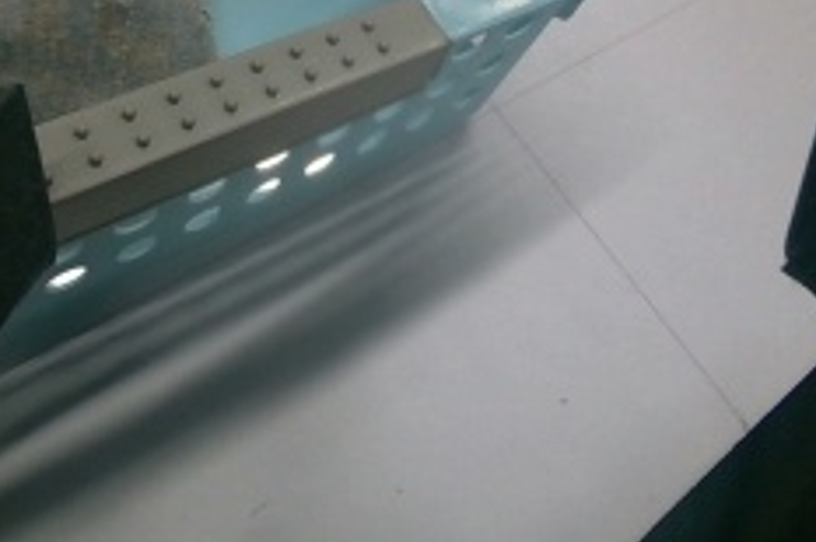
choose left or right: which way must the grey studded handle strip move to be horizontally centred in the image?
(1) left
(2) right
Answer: (2) right
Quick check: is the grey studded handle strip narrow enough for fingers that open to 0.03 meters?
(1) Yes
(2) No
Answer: (1) Yes
